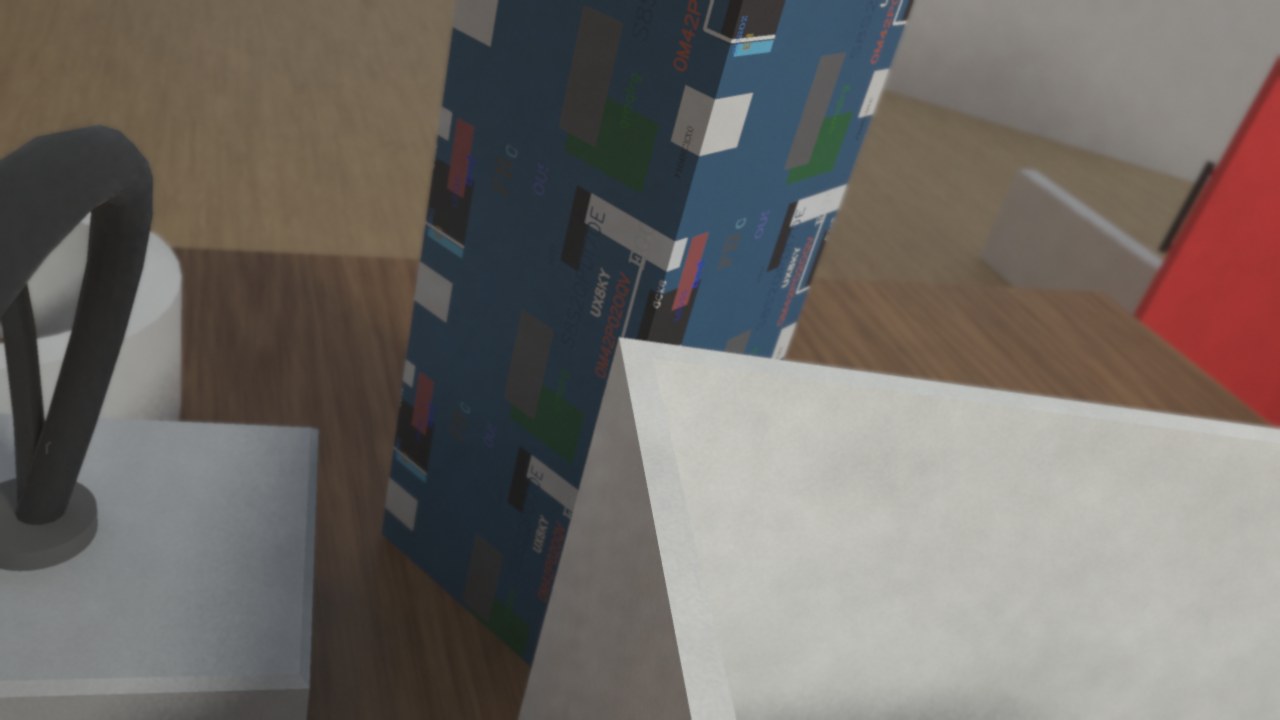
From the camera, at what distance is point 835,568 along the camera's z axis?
241mm

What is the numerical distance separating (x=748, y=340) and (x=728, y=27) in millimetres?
95

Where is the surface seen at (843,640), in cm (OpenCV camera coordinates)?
(5.0, 6.8, 25.6)

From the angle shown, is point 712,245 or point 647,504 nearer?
point 647,504

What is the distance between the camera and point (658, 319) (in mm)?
223

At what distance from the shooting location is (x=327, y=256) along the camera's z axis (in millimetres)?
444

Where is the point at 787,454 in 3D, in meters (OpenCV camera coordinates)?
(0.031, 0.020, 0.221)

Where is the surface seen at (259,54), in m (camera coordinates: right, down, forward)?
(-0.832, -0.668, 2.291)

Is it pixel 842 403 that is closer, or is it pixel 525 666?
pixel 842 403

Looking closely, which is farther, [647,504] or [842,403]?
[842,403]

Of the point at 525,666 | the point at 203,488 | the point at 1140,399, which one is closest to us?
the point at 203,488

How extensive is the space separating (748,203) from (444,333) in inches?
3.45

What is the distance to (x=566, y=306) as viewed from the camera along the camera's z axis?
23.7 cm

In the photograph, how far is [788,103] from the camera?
0.219 meters

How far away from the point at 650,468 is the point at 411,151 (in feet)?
6.478

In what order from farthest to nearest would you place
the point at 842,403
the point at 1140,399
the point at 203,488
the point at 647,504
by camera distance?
1. the point at 1140,399
2. the point at 203,488
3. the point at 842,403
4. the point at 647,504

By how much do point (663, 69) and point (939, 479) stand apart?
0.348 feet

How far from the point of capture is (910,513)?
23.4cm

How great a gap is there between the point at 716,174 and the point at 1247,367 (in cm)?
144.2

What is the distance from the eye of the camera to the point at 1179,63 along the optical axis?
3.089 m

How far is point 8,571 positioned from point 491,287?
0.116 meters

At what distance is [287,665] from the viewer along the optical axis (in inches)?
8.02

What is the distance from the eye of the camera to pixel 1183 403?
519 mm
